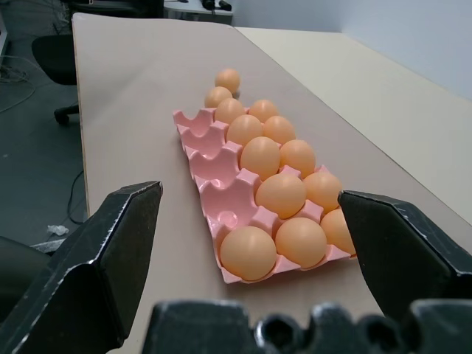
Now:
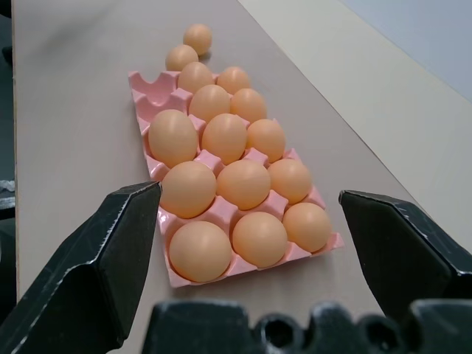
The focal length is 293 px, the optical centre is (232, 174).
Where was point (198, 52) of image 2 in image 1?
[231, 91]
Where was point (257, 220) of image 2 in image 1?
[296, 223]
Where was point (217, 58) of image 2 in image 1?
[246, 96]
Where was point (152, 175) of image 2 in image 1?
[200, 190]
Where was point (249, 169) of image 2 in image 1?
[285, 181]
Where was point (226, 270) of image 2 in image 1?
[272, 268]
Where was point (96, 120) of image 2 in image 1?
[148, 153]
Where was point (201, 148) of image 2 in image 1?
[240, 168]
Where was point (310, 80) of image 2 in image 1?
[334, 107]
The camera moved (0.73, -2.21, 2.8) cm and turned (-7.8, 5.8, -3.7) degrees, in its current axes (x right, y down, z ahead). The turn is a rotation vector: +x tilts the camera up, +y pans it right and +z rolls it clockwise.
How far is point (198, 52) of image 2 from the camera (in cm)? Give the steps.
Match in image 1: (231, 91)
Lens distortion: small
With the camera's turn undone = (231, 91) rotated by (7.8, -5.8, 3.7) degrees = (207, 45)
Shift in x = 207 − 198 = 9 px, too small to triangulate
Estimated depth ≈ 39.4 cm
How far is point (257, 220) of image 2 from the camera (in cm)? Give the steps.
Match in image 1: (296, 223)
Lens distortion: small
With the camera's turn undone = (296, 223) rotated by (7.8, -5.8, 3.7) degrees = (263, 185)
Shift in y = 185 − 220 = -35 px
Pixels from centre = 185 − 174 = 11 px
Depth = (focal length × move down − pixels from centre × move ahead) / shift = (293 × (-2.21) − 11 × 2.8) / (-35) = (-647.53 − 30.8) / (-35) = -678.33 / (-35) = 19.4 cm
